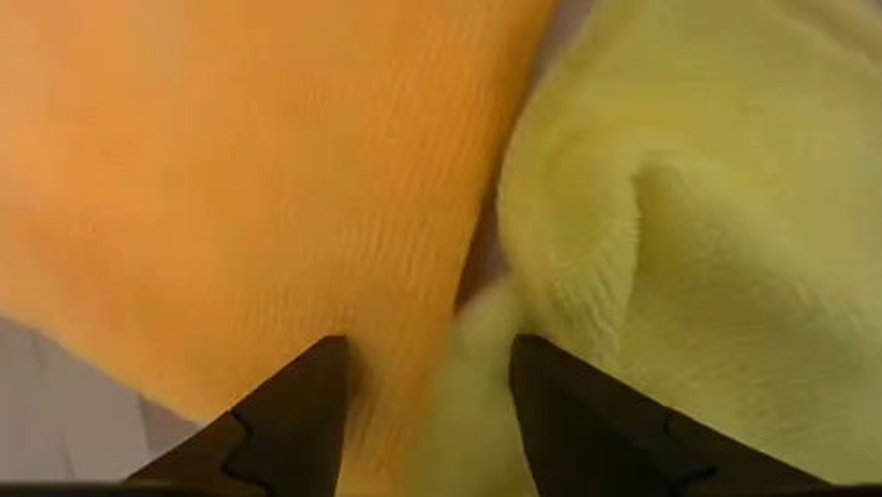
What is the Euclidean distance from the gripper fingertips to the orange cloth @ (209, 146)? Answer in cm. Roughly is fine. 7 centimeters.
